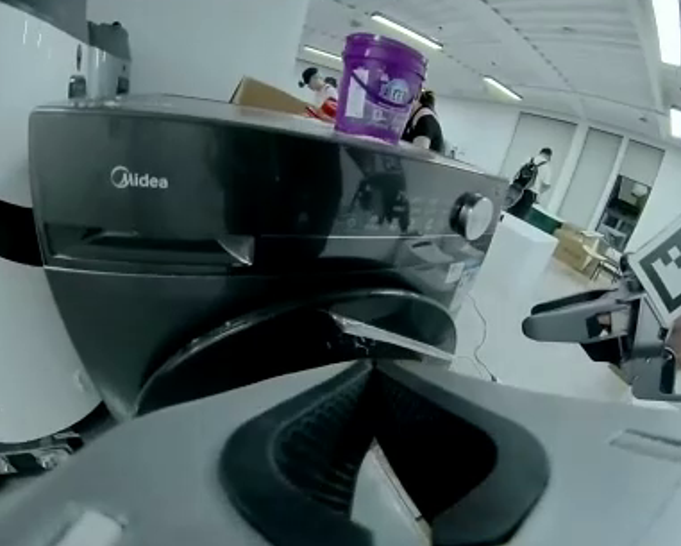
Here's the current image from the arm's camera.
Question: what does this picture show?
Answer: A wrist-camera view of a gripper in front of a dark Midea washing machine with a purple bucket on top, in a bright room with people in the background.

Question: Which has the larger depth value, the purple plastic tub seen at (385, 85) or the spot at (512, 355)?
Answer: the spot at (512, 355)

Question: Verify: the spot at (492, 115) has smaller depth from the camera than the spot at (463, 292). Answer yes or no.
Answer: no

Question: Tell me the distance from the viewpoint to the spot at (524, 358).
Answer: 1.776 metres

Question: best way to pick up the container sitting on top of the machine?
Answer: Grip it by its rim or handle and lift it straight up, keeping it level in case there's something inside.

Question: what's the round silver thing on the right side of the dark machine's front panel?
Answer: It's the control knob of the washing machine.

